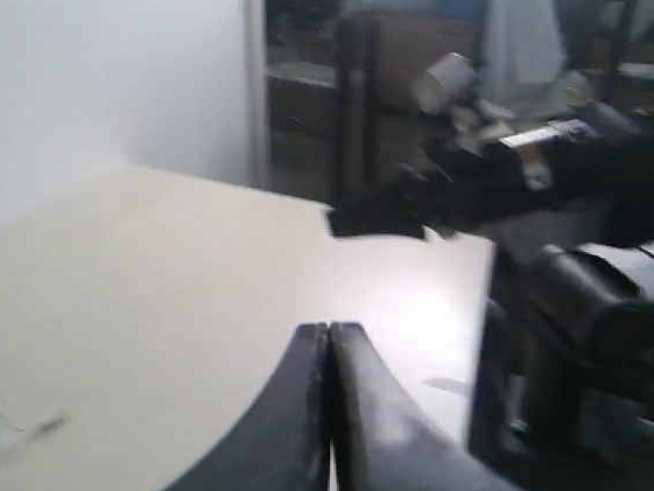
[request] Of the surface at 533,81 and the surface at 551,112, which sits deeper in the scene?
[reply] The surface at 533,81.
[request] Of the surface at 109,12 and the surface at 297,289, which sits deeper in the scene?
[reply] The surface at 109,12.
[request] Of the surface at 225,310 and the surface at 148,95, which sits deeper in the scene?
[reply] The surface at 148,95.
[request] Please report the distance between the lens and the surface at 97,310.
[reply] 68.9 centimeters.
